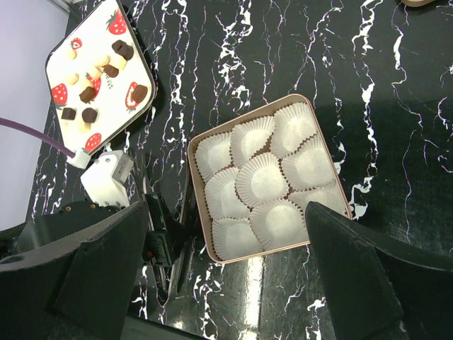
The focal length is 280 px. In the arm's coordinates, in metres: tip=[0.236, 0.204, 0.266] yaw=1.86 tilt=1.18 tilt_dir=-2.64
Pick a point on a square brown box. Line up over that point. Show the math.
Square brown box: at (267, 110)
Where the gripper would land: (314, 230)
Gap right in the picture ≈ -0.041 m
Gap up in the picture ≈ 0.163 m
Picture right, in the arm's axes = (cos(yaw), sin(yaw)) = (cos(1.86), sin(1.86)) = (-0.285, 0.958)
Picture up, in the arm's axes = (-sin(yaw), cos(yaw)) = (-0.958, -0.285)
Move = gap right * picture right + gap up * picture up = -0.041 * (-0.285, 0.958) + 0.163 * (-0.958, -0.285) = (-0.144, -0.086) m
Goal = tip + move = (0.236, 0.204) + (-0.144, -0.086) = (0.092, 0.118) m
Length of the move = sqrt((-0.144)^2 + (-0.086)^2) = 0.168 m
Already lined up (within 0.02 m)? 0.168 >= 0.02, so no
